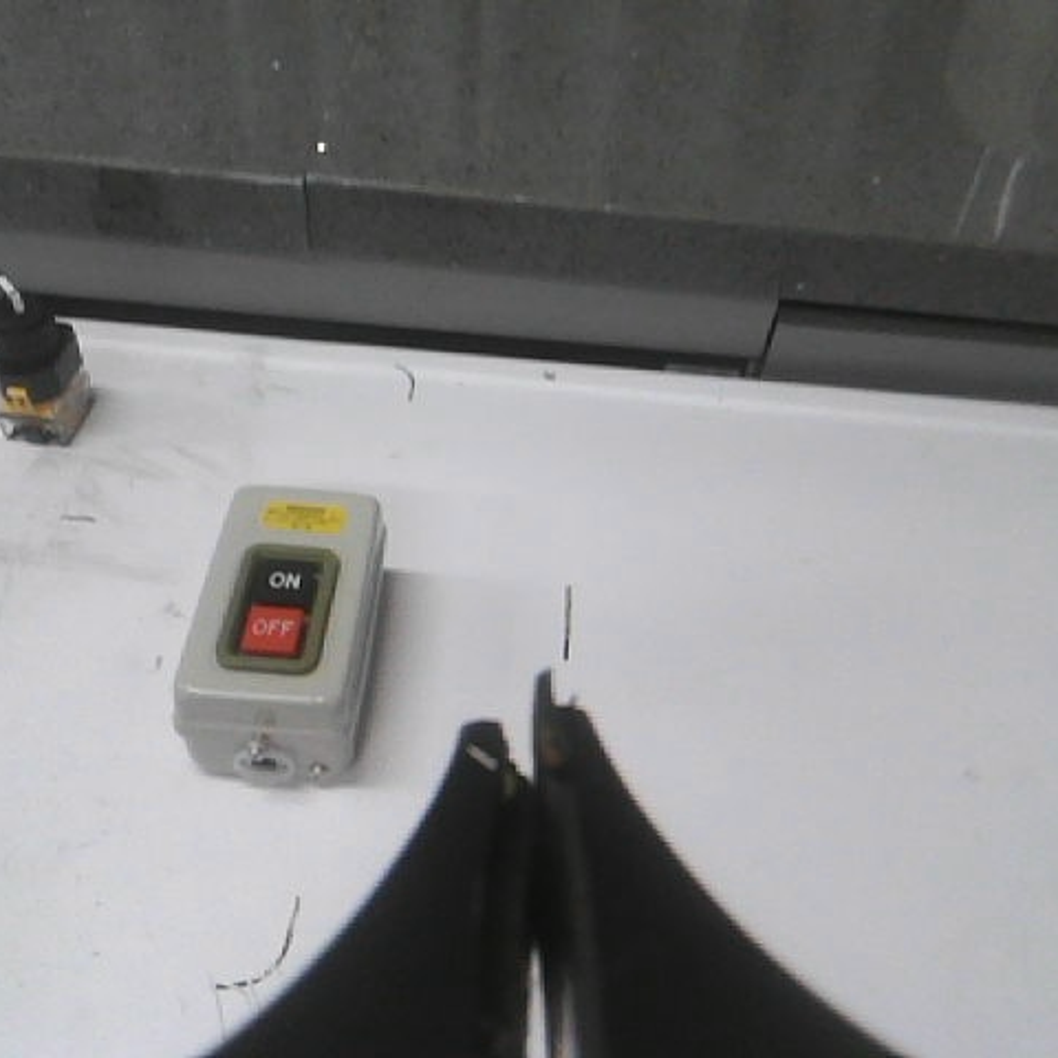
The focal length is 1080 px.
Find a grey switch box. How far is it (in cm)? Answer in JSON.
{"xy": [274, 671], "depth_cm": 34.7}
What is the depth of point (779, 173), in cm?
50.9
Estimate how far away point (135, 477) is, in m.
0.47
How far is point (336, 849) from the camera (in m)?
0.36
